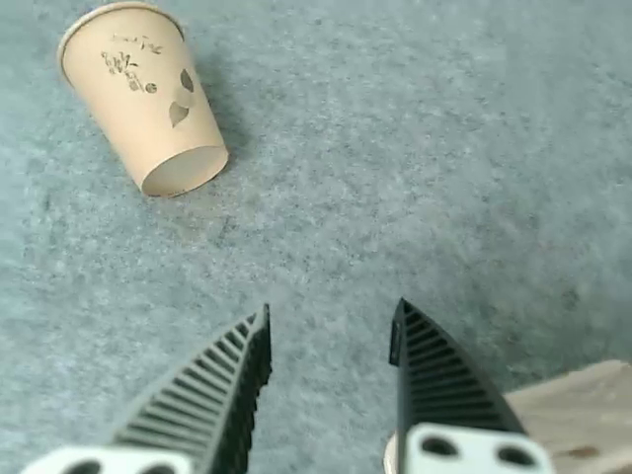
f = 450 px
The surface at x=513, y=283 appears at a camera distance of 254 mm.
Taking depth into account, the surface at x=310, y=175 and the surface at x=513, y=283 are 131 mm apart.
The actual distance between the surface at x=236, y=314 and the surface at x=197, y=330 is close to 23 mm.
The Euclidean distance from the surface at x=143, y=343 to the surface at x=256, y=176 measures 113 mm.
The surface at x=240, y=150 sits 271 mm from the camera.
